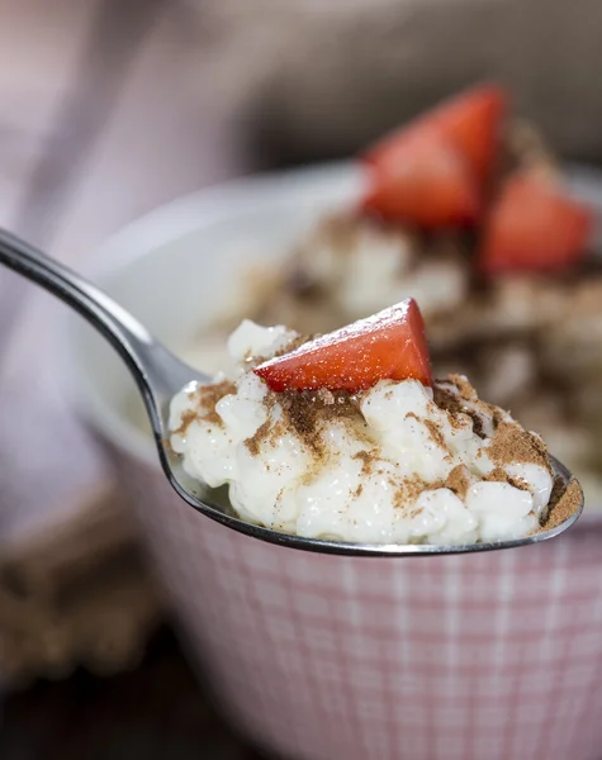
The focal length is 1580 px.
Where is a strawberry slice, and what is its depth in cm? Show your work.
Position in the image: (356, 355)
Endpoints: (260, 376), (425, 337)
Span in the image = sqrt((425 - 260)**2 + (376 - 337)**2) = 170 px
Actual span ~ 2.2 cm
Distance = focal length * actual span / span in the image = 1580 * 2.2 / 170 = 20.4 cm
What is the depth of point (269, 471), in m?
0.204
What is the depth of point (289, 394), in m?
0.209
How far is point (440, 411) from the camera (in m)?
0.204
